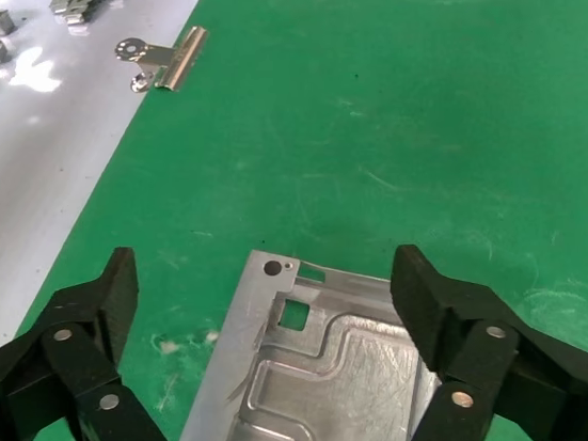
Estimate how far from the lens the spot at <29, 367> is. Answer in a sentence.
That's 98 mm.
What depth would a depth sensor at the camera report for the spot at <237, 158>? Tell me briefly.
Close to 285 mm.
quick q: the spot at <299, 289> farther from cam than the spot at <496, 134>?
no
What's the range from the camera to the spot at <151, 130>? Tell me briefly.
About 300 mm from the camera.
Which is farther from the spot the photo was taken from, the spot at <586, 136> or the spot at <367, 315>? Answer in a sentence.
The spot at <586, 136> is further away.
